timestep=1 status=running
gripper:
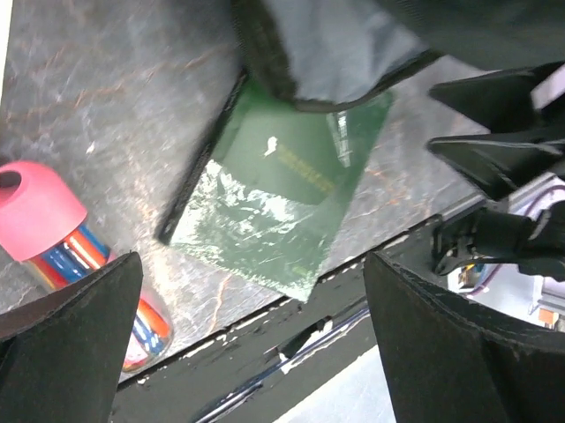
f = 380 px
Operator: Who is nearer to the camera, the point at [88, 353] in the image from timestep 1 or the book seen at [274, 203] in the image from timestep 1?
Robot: the point at [88, 353] in the image from timestep 1
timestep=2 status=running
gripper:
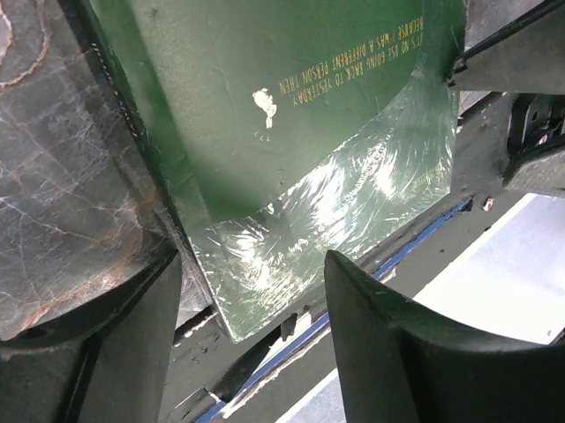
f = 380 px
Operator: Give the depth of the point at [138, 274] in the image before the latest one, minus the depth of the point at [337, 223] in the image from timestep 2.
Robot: -37 millimetres
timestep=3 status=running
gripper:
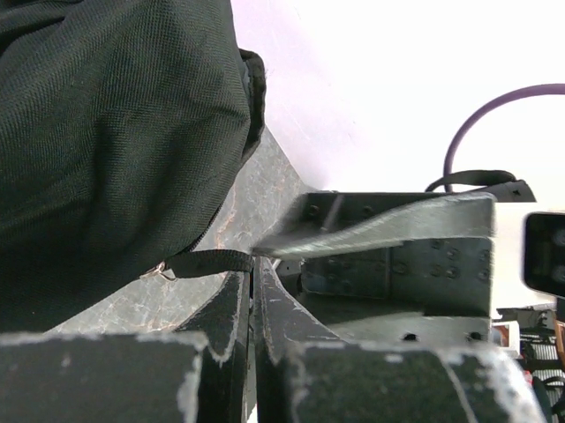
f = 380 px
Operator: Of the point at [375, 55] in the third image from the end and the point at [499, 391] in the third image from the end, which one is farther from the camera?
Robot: the point at [375, 55] in the third image from the end
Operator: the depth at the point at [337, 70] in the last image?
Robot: 754 millimetres
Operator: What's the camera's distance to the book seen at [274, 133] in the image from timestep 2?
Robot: 134 millimetres
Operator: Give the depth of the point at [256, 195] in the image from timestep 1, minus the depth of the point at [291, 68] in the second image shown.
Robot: 160 millimetres
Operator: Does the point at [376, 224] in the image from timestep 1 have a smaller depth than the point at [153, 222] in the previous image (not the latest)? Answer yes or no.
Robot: no
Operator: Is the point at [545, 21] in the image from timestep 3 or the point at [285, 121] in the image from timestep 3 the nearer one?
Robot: the point at [545, 21] in the image from timestep 3
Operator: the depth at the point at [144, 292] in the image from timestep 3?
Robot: 511 millimetres
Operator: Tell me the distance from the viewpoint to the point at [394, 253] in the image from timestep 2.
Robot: 246 millimetres
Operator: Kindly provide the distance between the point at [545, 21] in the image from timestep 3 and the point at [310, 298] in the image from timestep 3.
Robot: 634 millimetres
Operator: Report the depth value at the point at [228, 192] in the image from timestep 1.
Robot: 271 millimetres
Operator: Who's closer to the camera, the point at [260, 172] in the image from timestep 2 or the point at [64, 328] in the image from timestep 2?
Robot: the point at [64, 328] in the image from timestep 2
